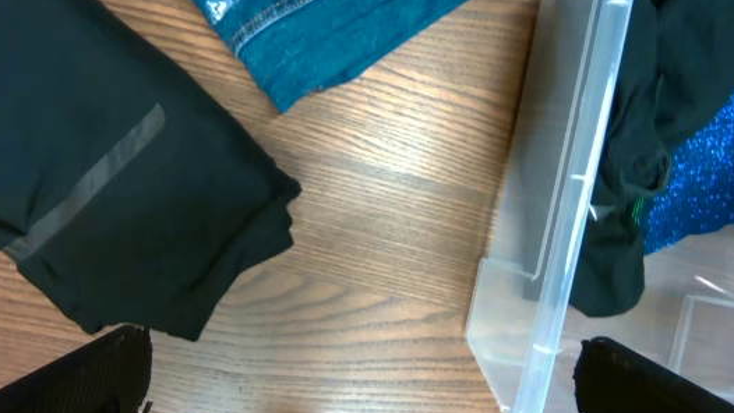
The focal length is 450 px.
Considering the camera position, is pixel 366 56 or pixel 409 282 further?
pixel 409 282

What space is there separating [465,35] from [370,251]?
6.77 inches

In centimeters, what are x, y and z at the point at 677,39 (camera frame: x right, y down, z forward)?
(18.2, -9.8, 26.0)

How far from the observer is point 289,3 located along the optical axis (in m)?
0.271

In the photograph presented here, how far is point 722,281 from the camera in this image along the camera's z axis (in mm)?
362

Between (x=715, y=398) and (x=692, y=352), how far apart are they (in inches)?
14.79

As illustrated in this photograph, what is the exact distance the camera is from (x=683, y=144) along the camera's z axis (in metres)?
0.290

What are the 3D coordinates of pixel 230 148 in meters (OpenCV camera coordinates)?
(-0.085, -0.036, 0.283)

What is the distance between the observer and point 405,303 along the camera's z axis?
1.113 ft

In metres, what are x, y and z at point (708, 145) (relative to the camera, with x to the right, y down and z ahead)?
(0.229, -0.041, 0.300)

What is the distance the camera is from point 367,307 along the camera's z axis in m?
0.337

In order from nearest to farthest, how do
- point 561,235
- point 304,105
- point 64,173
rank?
point 561,235
point 64,173
point 304,105

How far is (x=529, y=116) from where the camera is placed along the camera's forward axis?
0.998 feet

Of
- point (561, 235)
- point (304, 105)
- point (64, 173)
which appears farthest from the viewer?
point (304, 105)

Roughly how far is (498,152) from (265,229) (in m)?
0.177

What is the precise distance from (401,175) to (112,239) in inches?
7.61

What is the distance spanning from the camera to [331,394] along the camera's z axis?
1.116ft

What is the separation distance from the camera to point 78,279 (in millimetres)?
279

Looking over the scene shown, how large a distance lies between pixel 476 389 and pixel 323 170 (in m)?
0.204

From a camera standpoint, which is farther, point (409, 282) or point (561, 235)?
point (409, 282)

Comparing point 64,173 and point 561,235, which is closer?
point 561,235

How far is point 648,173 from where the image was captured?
0.266 meters

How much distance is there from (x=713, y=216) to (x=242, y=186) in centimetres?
32.4
